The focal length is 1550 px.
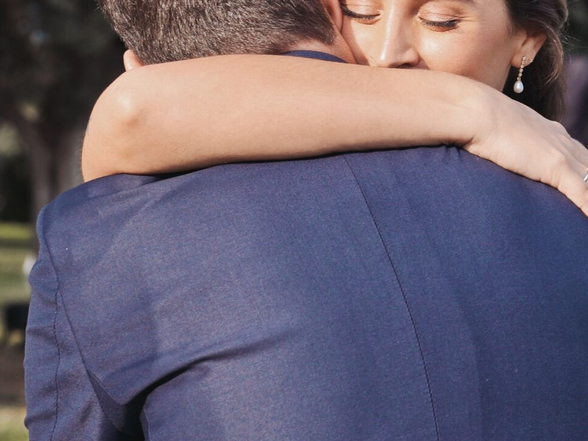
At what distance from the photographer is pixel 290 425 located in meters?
1.69

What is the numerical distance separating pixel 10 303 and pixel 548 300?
13.0m

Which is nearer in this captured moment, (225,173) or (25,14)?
(225,173)

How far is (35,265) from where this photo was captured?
1.94m

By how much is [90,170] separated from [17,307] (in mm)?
12294

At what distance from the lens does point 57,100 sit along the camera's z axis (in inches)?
593

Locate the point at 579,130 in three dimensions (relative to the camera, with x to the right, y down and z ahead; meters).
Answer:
(1.76, -0.55, 9.42)

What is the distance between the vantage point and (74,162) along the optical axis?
16164 millimetres

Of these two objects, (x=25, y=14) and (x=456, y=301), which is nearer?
(x=456, y=301)

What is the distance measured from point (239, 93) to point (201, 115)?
5cm

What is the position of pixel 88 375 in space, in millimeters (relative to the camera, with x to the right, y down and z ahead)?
(-241, 183, 1865)

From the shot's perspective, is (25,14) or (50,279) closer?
(50,279)

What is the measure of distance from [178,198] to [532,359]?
452 mm

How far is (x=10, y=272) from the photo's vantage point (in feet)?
81.5

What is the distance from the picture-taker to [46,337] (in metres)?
1.91

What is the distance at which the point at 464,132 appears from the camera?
1.89 meters

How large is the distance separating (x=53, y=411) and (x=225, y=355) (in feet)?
1.04

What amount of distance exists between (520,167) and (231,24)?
40 cm

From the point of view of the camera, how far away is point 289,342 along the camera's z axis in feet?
5.56

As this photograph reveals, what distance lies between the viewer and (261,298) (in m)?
1.71

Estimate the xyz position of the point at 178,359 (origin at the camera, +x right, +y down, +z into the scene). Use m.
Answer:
(-0.13, 0.16, 1.76)
